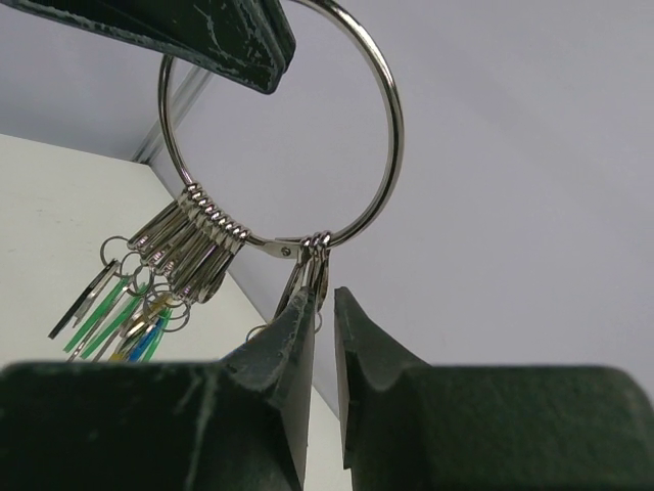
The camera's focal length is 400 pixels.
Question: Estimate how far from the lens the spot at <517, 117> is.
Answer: 59.2 cm.

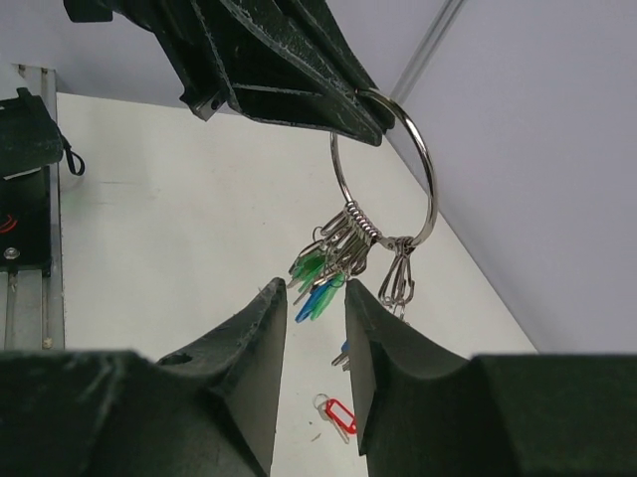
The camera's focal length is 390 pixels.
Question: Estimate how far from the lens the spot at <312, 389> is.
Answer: 46.7 cm.

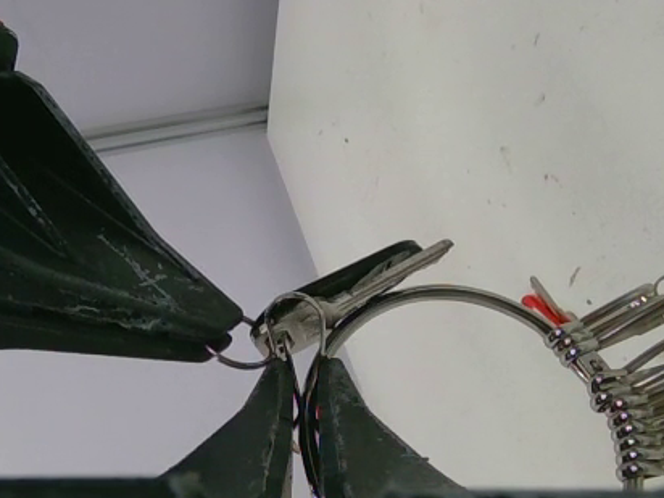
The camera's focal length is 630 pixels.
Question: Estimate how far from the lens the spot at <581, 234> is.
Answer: 33.8 cm.

